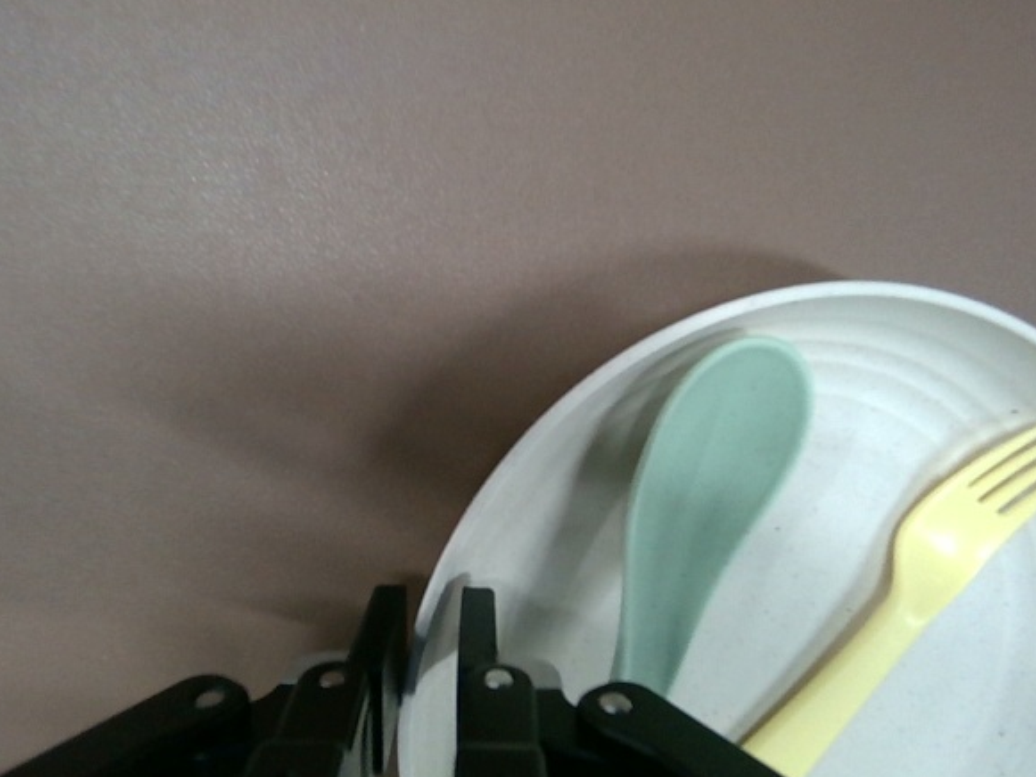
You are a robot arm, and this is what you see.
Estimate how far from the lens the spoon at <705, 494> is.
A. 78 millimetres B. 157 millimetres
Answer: B
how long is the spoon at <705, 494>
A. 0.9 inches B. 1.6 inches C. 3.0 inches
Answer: C
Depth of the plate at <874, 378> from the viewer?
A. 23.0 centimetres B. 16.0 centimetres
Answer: B
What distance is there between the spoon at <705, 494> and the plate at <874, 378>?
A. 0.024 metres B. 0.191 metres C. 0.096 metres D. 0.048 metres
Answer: D
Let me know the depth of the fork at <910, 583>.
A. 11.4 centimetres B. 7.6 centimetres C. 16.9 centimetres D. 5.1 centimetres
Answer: C
